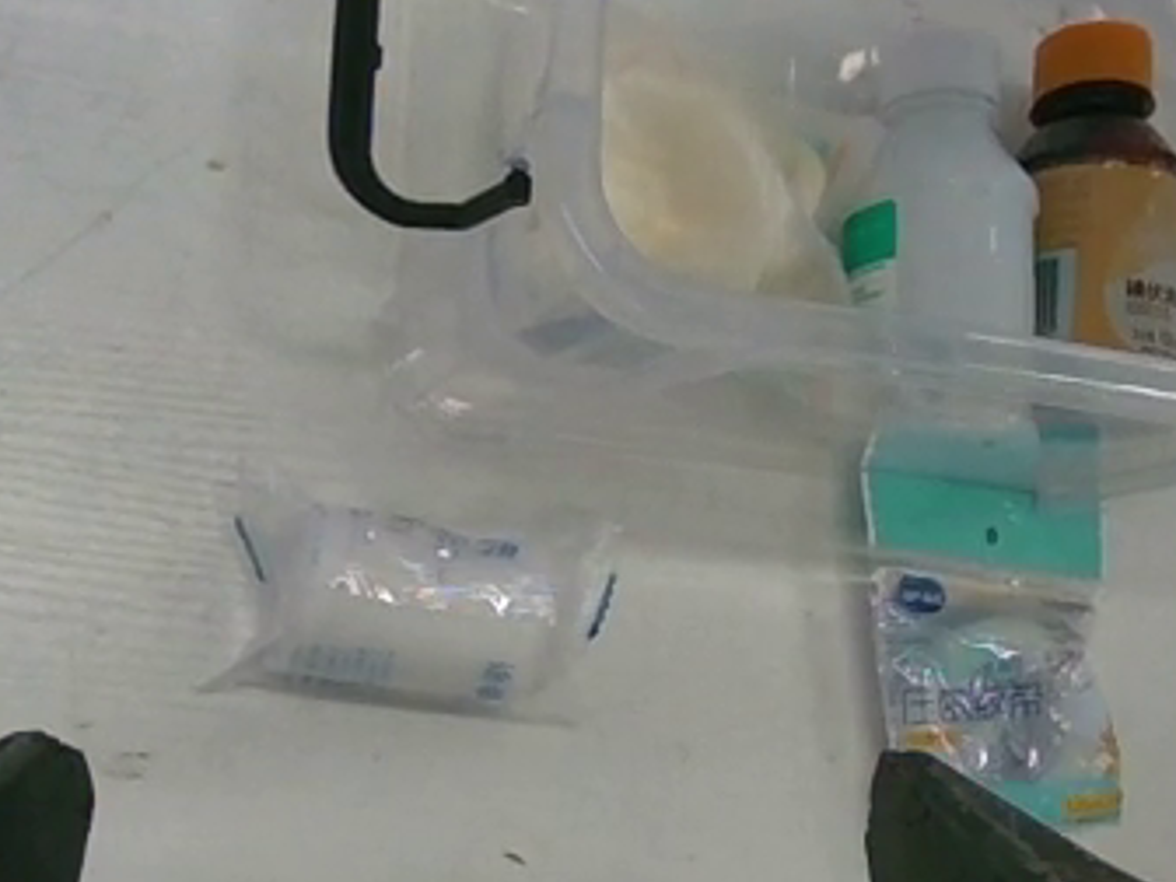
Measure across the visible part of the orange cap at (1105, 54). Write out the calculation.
Physical size ≈ 2.8 cm
Edge pixels: (1033, 64), (1152, 49)
Apparent size = √((1152 − 1033)² + (64 − 49)²) = 120 px
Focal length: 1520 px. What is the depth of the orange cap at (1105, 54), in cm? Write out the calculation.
Distance = focal length × physical size ÷ apparent size = 1520 × 2.8 ÷ 120 = 35.5 cm
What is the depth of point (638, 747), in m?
0.354
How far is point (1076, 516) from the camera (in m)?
0.394
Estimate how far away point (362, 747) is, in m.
0.332
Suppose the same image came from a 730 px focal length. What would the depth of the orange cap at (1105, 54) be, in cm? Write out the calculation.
Distance = focal length × physical size ÷ apparent size = 730 × 2.8 ÷ 120 = 17.0 cm
